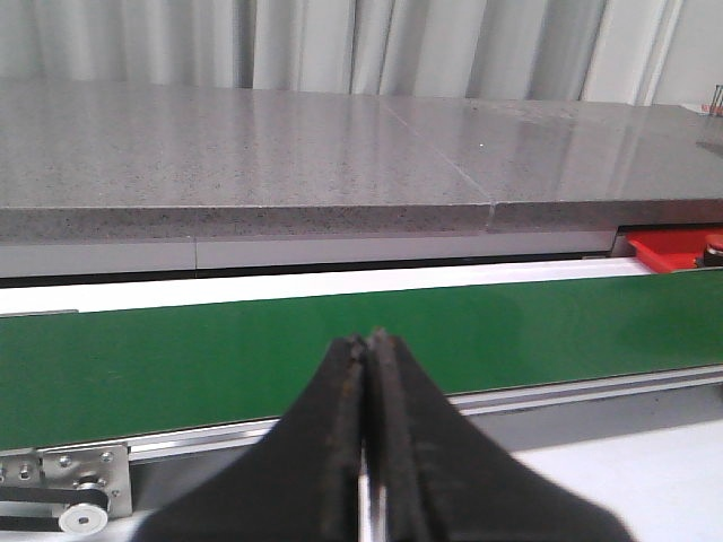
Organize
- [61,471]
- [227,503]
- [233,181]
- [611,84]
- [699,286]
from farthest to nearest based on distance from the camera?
[611,84]
[233,181]
[699,286]
[61,471]
[227,503]

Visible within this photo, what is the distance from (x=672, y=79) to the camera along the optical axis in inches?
56.91

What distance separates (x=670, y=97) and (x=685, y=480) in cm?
129.0

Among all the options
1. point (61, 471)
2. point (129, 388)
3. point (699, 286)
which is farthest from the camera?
point (699, 286)

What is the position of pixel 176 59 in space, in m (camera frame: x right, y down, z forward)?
(-0.398, -0.400, 1.194)

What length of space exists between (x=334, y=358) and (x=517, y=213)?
666 millimetres

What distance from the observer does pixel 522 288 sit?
0.571 m

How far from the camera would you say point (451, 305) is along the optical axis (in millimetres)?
533

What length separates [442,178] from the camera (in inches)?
31.09

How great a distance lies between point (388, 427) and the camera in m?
0.086

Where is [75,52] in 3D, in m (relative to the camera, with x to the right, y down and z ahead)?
(-0.579, -0.390, 1.126)

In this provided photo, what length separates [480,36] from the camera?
133.2 centimetres

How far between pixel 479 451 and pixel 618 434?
0.494m

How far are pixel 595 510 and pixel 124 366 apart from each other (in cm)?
41.9

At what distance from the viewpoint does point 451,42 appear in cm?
130.8

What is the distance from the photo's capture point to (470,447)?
0.247 feet

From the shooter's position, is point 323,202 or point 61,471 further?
point 323,202

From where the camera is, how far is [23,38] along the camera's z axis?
110.6 cm

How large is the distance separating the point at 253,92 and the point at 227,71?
0.234 feet

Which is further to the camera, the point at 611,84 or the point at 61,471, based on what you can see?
the point at 611,84

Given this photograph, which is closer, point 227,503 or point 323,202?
point 227,503

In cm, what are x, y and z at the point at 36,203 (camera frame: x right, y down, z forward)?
(-34.7, -4.5, 59.5)

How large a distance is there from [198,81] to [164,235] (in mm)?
701
